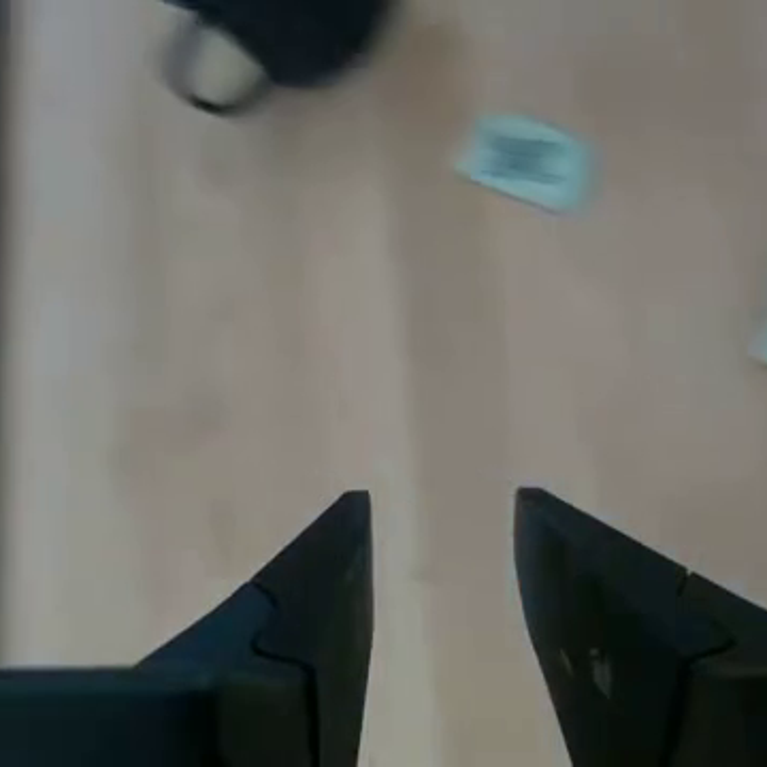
[request] What planar nudge makes the fingers point straight at the black handled mug at column 305, row 39?
[reply] left: 1.8 inches; up: 4.1 inches
[request] How far forward until the jaws are level with the black handled mug at column 305, row 39?
[reply] about 11.6 inches
